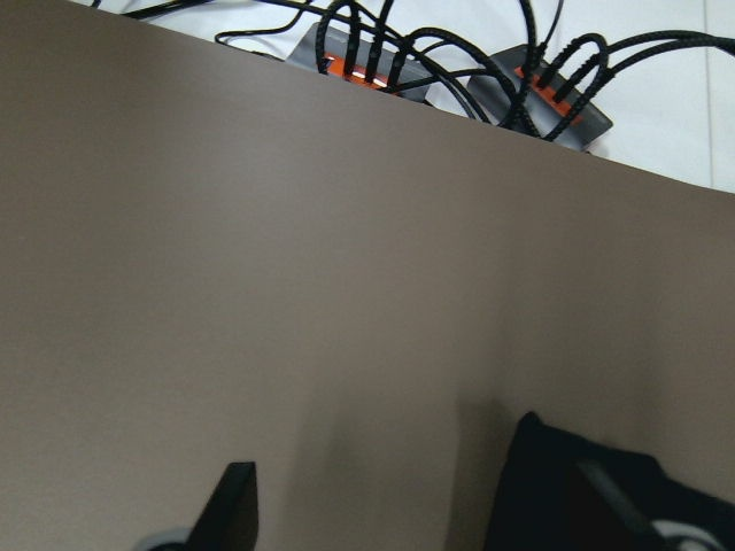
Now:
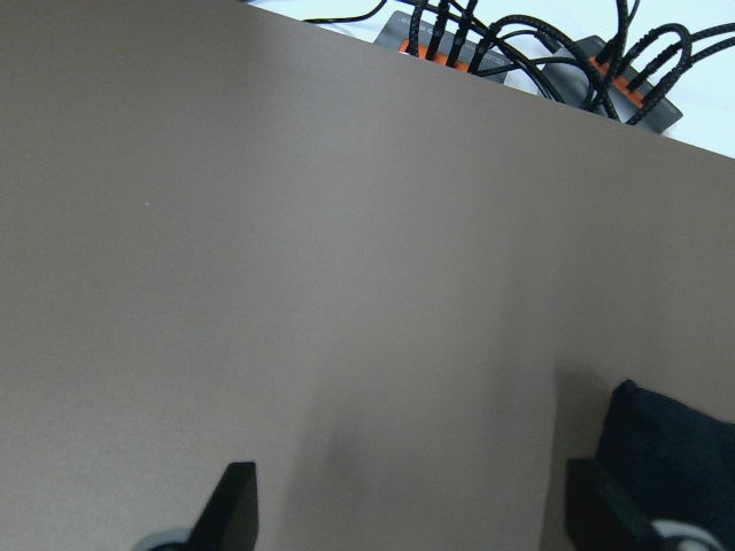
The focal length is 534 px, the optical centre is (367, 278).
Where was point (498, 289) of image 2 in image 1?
[404, 318]
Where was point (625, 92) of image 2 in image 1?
[551, 103]
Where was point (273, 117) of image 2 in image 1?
[165, 140]
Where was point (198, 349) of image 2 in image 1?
[71, 395]
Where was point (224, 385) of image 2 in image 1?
[99, 434]
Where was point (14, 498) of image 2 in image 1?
out of view
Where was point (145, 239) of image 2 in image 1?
[16, 276]
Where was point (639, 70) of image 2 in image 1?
[566, 79]
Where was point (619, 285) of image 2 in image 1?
[531, 308]
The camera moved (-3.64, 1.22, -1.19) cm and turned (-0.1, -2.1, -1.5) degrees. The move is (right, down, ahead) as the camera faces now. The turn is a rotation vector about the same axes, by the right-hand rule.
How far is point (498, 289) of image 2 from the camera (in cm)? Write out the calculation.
In image 1: (404, 318)
Lens distortion: small
With the camera's turn undone = (404, 318) rotated by (0.1, 2.1, 1.5) degrees = (423, 318)
Parallax in x = 423 - 498 = -75 px
Pixels from centre = 423 - 367 = 56 px
Depth = (focal length · move right - pixels from centre · move ahead) / parallax = (534 · (-3.64) - 56 · (-1.19)) / (-75) = (-1943.76 - (-66.64)) / (-75) = -1877.12 / (-75) = 25.0 cm
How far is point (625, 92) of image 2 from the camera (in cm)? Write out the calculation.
In image 1: (551, 103)
Lens distortion: small
With the camera's turn undone = (551, 103) rotated by (0.1, 2.1, 1.5) degrees = (578, 105)
Parallax in x = 578 - 625 = -47 px
Pixels from centre = 578 - 367 = 211 px
Depth = (focal length · move right - pixels from centre · move ahead) / parallax = (534 · (-3.64) - 211 · (-1.19)) / (-47) = (-1943.76 - (-251.09)) / (-47) = -1692.67 / (-47) = 36.0 cm
